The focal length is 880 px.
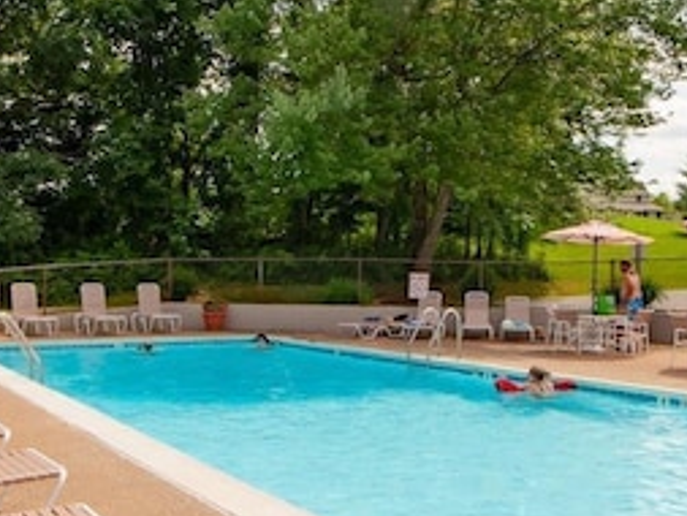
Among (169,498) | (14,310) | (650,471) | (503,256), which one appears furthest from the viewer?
(503,256)

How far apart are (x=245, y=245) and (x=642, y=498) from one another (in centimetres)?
1973

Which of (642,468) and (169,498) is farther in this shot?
(642,468)

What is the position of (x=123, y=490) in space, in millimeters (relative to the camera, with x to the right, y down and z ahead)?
(-1417, 1514, 5771)

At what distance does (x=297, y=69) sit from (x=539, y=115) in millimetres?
6007

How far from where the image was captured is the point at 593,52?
20.6 meters

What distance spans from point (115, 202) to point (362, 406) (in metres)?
16.0

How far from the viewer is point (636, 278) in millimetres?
17472

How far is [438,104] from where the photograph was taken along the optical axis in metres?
21.4

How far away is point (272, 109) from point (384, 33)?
3.22m

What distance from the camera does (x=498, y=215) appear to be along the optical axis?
87.4ft

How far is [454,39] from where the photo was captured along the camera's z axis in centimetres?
2086

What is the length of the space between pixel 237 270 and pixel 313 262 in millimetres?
1925

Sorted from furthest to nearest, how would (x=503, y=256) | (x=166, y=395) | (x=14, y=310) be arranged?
(x=503, y=256)
(x=14, y=310)
(x=166, y=395)

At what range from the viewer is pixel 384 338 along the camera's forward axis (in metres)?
18.6

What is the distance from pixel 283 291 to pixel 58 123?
1059 cm

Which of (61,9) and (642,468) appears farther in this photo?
(61,9)

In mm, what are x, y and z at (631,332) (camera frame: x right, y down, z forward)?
(5263, 1367, 15713)

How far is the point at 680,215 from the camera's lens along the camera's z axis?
1935 inches

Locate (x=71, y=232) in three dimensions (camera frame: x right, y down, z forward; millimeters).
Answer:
(-7902, -728, 26392)

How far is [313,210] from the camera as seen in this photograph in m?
27.1

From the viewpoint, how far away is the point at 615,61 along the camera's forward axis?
20.7 metres
